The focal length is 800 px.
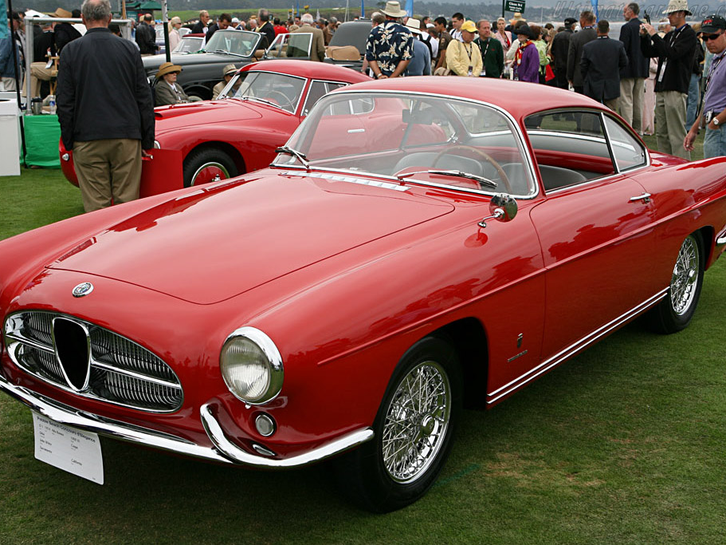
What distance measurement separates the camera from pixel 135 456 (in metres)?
3.49

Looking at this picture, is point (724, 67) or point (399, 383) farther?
point (724, 67)

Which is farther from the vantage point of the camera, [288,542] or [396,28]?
[396,28]

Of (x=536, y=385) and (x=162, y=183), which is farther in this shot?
(x=162, y=183)

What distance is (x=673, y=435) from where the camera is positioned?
378 centimetres

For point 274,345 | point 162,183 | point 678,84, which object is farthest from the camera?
point 678,84

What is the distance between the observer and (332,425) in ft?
8.64

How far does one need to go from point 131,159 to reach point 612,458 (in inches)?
174

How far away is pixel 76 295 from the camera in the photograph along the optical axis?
2.88 m

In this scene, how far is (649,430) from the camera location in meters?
3.83

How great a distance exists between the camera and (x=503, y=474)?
11.2 feet

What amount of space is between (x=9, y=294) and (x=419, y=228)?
5.62 feet

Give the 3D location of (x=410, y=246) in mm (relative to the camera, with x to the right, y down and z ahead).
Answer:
(188, -100, 3140)

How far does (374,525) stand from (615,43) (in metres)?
9.98

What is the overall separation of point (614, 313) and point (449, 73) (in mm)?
10764

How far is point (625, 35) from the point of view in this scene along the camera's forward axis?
12.1 metres

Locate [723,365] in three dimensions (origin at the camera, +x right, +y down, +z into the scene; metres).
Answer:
(2.07, 0.53, 4.64)

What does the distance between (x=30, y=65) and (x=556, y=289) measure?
30.0 ft

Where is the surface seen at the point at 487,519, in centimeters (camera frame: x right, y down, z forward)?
(48, 94, 307)

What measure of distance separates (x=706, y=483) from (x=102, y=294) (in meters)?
2.55

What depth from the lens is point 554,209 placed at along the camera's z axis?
3.80 metres

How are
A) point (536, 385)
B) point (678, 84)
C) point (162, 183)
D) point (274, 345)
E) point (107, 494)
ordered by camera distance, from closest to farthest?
point (274, 345) → point (107, 494) → point (536, 385) → point (162, 183) → point (678, 84)

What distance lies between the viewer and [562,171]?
4346 millimetres
